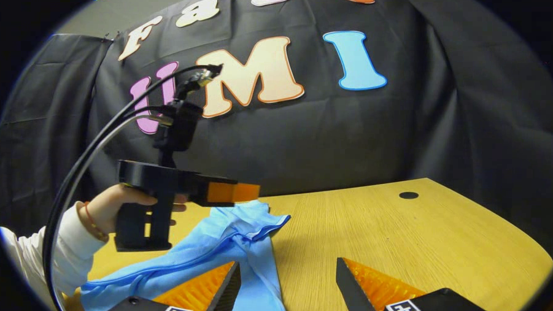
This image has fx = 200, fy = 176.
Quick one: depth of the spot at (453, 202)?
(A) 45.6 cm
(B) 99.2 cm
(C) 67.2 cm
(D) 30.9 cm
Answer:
D
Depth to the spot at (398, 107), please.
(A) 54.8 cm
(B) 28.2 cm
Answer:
A
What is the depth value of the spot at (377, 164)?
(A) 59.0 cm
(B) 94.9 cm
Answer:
A
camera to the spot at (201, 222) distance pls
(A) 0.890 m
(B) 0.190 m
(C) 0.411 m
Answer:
C
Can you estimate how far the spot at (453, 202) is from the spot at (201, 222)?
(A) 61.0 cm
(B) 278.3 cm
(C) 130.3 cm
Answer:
A
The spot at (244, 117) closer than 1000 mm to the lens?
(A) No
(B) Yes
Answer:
B
